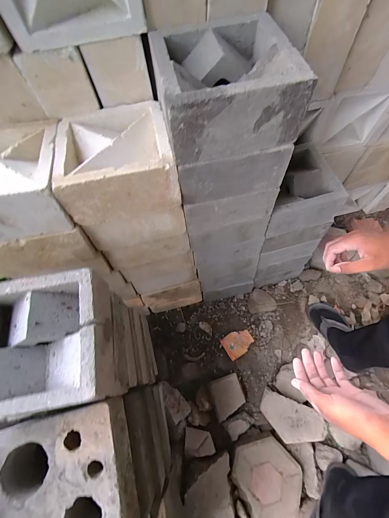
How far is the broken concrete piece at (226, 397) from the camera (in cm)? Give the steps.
Edge pixels: (211, 381), (225, 419)
Physical span: about 13.6 cm
Apparent span = sqrt((225 - 211)^2 + (419 - 381)^2) = 40 px
Focal length: about 250 px
Depth = focal length * physical span / apparent span = 250 * 13.6 / 40 = 85.0 cm
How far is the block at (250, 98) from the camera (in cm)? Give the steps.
Edge pixels: (160, 104), (316, 77)
Physical span: about 25.5 cm
Apparent span = sqrt((316 - 160)^2 + (104 - 77)^2) = 158 px
Depth = focal length * physical span / apparent span = 250 * 25.5 / 158 = 40.3 cm
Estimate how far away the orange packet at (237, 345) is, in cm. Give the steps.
Edge pixels: (225, 351), (251, 334)
Physical span: about 11.5 cm
Apparent span = sqrt((251 - 225)^2 + (351 - 334)^2) = 31 px
Depth = focal length * physical span / apparent span = 250 * 11.5 / 31 = 92.7 cm
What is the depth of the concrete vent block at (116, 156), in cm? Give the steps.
Edge pixels: (51, 179), (173, 155)
Physical span: about 23.3 cm
Apparent span = sqrt((173 - 51)^2 + (179 - 155)^2) = 124 px
Depth = focal length * physical span / apparent span = 250 * 23.3 / 124 = 47.0 cm
